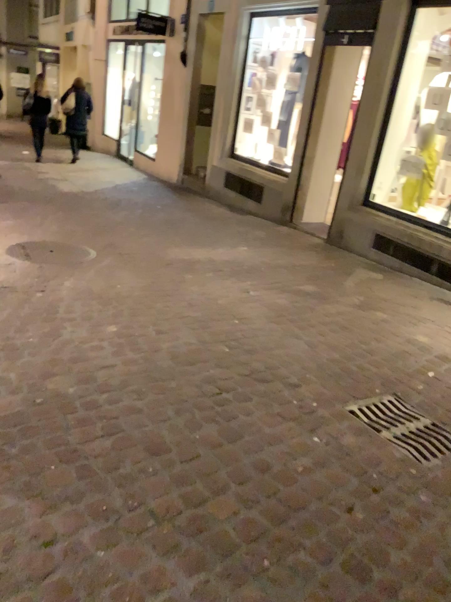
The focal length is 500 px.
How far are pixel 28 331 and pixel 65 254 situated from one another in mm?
1563

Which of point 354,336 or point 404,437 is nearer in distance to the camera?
point 404,437

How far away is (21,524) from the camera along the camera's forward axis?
5.04 feet

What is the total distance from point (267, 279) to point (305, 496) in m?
2.53

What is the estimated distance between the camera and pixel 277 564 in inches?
60.4

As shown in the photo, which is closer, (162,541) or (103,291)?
(162,541)

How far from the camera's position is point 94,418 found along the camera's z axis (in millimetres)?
2086

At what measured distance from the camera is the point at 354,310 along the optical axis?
147 inches

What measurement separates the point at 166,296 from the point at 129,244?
1.32 metres

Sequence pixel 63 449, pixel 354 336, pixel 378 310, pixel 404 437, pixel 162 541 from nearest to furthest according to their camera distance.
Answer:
1. pixel 162 541
2. pixel 63 449
3. pixel 404 437
4. pixel 354 336
5. pixel 378 310

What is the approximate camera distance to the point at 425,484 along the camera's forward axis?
198 cm

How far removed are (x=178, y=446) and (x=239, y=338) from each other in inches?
44.3

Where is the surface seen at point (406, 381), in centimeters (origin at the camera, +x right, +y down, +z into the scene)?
(101, 48, 280)

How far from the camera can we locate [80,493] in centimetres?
169

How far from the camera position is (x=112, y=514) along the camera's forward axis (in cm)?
163

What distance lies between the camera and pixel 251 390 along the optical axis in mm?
2486

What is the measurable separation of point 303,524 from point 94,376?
3.92 ft

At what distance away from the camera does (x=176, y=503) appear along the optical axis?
5.62ft

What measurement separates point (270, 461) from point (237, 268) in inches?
102

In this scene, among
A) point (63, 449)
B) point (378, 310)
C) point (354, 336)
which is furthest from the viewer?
point (378, 310)

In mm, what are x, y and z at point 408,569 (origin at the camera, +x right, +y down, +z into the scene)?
(580, 864, 1577)

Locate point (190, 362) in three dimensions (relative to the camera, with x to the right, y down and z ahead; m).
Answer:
(-0.18, 0.36, 2.67)

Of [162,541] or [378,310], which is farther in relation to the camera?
[378,310]
